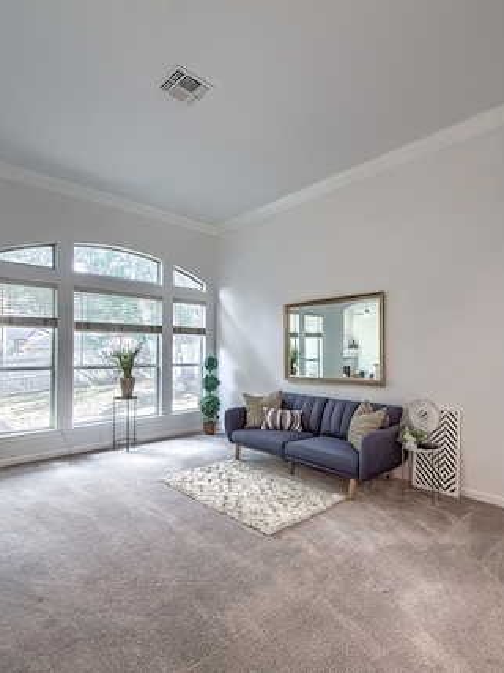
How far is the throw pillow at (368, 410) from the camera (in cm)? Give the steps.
Edge pixels: (355, 409), (389, 424)
Real size ≈ 37.1 cm
Apparent size = sqrt((389 - 355)^2 + (424 - 409)^2) = 37 px
Focal length ≈ 380 px
Depth = focal length * real size / apparent size = 380 * 37.1 / 37 = 381.0 cm
